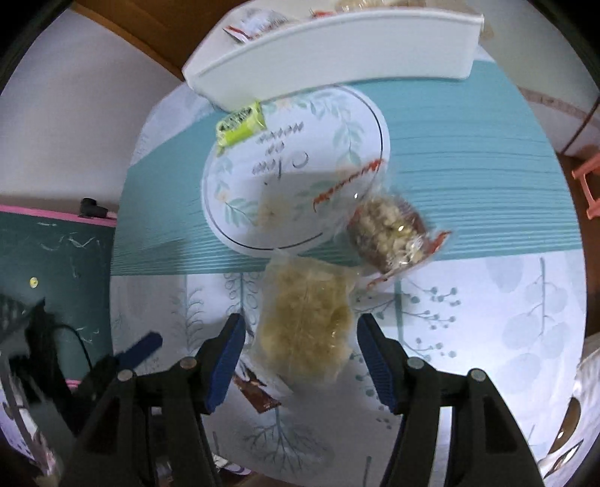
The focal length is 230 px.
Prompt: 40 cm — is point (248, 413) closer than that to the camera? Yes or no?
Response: Yes

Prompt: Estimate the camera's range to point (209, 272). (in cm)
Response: 21.5 cm

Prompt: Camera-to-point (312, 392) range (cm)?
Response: 15.8 cm

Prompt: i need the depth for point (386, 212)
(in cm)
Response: 12.7 cm

